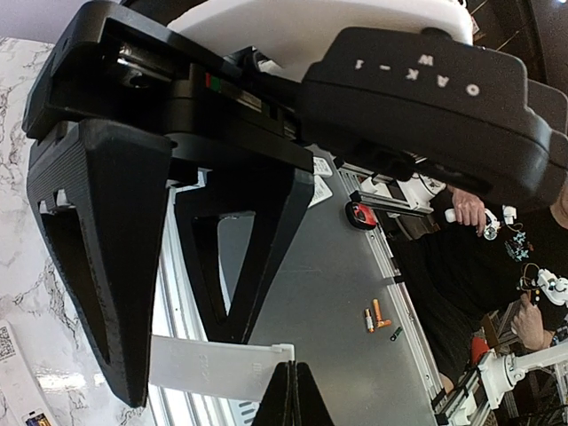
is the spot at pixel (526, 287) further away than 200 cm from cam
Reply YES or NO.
NO
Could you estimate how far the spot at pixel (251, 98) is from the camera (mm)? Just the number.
87
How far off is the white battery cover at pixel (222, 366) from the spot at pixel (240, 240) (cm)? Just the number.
34.1
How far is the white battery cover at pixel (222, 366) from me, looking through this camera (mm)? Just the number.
99
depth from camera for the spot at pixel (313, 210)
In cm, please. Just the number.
58.3
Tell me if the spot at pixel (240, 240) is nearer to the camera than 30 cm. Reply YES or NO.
NO
